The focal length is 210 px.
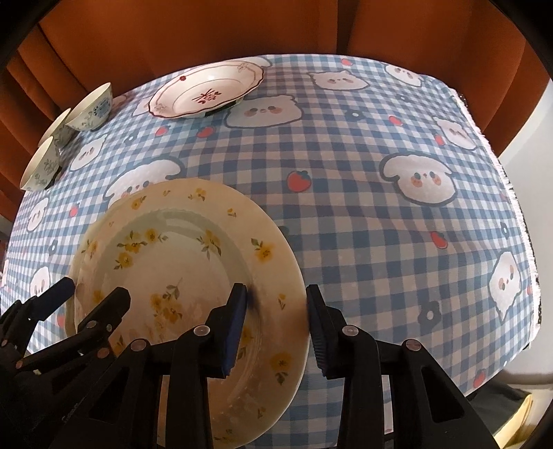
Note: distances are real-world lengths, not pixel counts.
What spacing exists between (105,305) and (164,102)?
0.29 metres

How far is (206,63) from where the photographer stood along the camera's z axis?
319mm

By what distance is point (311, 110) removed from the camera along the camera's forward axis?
0.24m

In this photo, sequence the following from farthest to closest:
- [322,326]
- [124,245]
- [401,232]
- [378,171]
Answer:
[378,171] > [401,232] > [124,245] > [322,326]

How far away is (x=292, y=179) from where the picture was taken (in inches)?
7.81

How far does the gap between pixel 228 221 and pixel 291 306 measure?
0.06 metres

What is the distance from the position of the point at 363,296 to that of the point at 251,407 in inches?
4.63

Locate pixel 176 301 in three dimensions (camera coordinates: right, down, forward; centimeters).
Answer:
(-6.8, 4.4, 13.0)

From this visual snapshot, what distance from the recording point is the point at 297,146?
21.6 centimetres

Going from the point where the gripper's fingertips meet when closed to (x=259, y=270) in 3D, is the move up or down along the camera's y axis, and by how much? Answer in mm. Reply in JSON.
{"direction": "up", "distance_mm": 19}

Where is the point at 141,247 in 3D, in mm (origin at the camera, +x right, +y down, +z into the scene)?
(-98, 8, 134)

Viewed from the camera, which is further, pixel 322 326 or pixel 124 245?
pixel 124 245

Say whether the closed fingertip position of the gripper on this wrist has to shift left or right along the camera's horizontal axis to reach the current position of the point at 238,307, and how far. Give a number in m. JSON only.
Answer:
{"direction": "left", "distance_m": 0.018}

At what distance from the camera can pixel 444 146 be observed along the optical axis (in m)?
0.22

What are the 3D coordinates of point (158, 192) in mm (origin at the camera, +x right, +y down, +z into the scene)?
(-83, -31, 133)

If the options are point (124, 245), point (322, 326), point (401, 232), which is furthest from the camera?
point (401, 232)

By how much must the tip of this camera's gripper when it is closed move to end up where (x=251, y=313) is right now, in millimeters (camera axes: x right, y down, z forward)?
(-14, 4, -22)

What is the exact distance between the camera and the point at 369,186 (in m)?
0.19

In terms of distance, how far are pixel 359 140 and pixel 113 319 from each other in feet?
0.94

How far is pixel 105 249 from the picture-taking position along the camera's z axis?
126mm

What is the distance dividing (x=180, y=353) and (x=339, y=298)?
12.7 centimetres

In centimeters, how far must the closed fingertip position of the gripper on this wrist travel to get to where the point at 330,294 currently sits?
5.2

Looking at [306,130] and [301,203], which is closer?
[301,203]

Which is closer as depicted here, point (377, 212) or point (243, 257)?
point (243, 257)

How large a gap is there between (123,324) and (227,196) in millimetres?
124

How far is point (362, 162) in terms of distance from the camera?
0.20 meters

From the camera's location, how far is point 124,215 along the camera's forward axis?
0.13 meters
